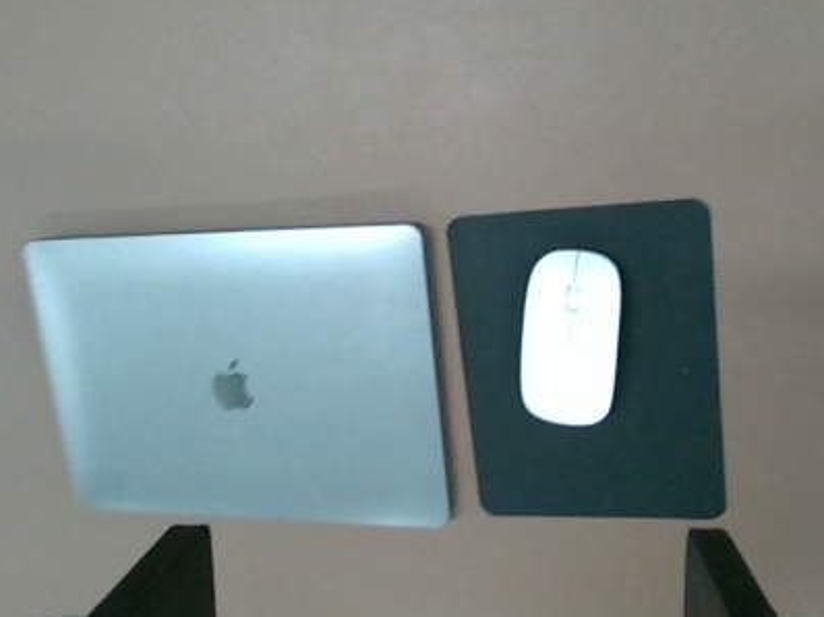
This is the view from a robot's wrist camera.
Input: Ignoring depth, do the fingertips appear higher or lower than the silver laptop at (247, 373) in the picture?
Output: lower
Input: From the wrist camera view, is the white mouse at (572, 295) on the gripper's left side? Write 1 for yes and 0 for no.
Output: 0
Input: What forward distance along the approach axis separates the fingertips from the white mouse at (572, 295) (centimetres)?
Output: 33.2
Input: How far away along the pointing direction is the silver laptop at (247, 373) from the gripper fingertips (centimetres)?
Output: 39.2
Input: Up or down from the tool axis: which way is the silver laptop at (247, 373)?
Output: down
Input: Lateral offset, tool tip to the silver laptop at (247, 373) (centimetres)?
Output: left: 16.6
